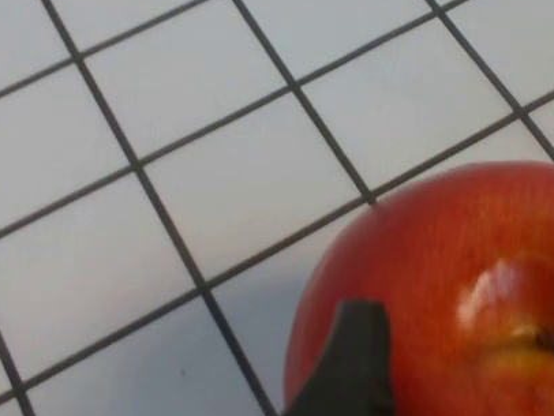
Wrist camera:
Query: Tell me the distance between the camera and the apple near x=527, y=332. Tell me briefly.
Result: Around 11.2 centimetres.
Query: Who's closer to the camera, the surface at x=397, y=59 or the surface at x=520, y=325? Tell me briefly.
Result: The surface at x=520, y=325, it seems.
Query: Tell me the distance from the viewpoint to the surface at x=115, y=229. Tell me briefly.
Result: The camera is 20.8 centimetres from the surface at x=115, y=229.
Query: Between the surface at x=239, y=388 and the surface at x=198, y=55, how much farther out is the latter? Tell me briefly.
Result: That's about 3.6 centimetres.
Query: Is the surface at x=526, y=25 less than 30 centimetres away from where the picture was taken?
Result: yes
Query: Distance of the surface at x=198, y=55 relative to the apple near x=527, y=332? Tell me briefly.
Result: They're about 13.8 centimetres apart.
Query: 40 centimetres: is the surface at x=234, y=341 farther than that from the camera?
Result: no
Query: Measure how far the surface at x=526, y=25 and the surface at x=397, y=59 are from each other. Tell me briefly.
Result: 3.6 centimetres or so.
